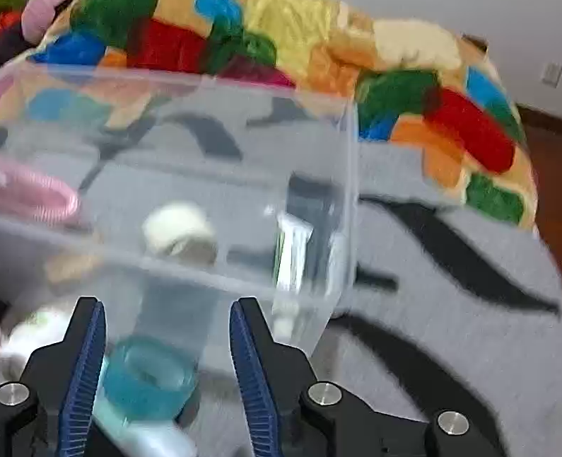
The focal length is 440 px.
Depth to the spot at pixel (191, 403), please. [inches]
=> approx. 7.3 inches
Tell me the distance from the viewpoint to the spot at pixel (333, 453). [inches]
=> approx. 2.8 inches
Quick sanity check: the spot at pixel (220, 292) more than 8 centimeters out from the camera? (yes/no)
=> yes
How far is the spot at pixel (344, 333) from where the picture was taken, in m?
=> approx. 0.227 meters
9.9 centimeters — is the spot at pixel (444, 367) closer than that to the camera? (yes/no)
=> no
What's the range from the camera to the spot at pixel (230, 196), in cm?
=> approx. 29.7 centimeters
